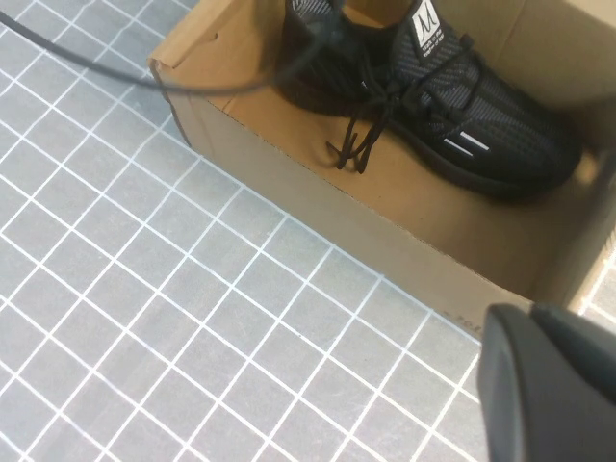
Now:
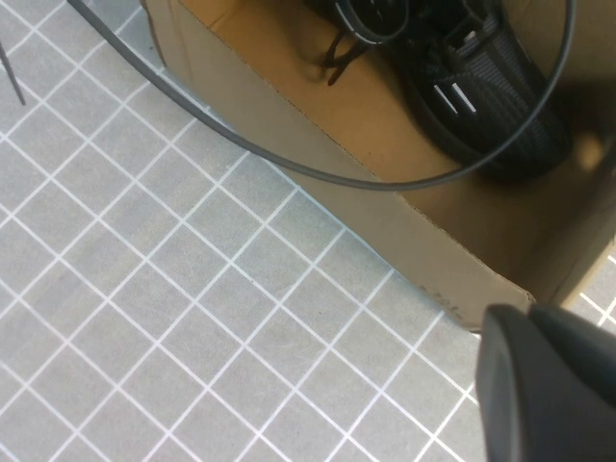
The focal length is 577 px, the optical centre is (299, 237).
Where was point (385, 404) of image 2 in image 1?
[437, 443]
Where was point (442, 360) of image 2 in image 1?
hidden
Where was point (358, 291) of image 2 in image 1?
[399, 336]
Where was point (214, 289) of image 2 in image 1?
[265, 346]
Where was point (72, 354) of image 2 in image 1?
[144, 418]
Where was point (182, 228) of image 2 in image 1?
[232, 293]
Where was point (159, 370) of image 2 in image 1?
[222, 426]
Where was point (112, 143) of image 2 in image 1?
[164, 224]
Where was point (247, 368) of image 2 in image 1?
[303, 418]
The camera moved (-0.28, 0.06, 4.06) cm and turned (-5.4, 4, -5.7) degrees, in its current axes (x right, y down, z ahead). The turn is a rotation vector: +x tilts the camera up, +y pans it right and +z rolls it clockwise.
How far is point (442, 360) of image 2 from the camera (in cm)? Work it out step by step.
Same point in image 1: hidden, so can't triangulate
Depth: about 42.4 cm
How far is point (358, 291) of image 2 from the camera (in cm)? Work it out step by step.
Same point in image 1: (399, 336)
Lens distortion: small
Without the rotation = (399, 336) rotated by (5.4, -4, 5.7) degrees = (350, 287)
Shift in x = 350 - 358 = -8 px, too small to triangulate
Depth: about 43.2 cm
